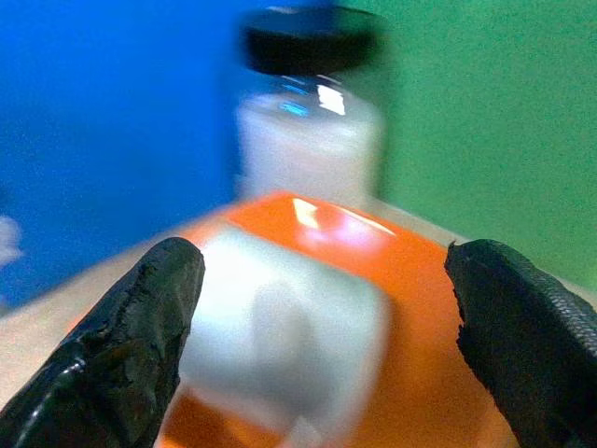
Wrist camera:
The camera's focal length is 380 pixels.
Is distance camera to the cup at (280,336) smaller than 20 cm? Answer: yes
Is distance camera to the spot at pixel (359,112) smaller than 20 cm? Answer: no
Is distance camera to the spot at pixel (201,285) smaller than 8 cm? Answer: no
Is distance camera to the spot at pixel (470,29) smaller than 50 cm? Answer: yes
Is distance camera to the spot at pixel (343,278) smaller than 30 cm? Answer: yes
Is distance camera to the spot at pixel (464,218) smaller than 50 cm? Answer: yes
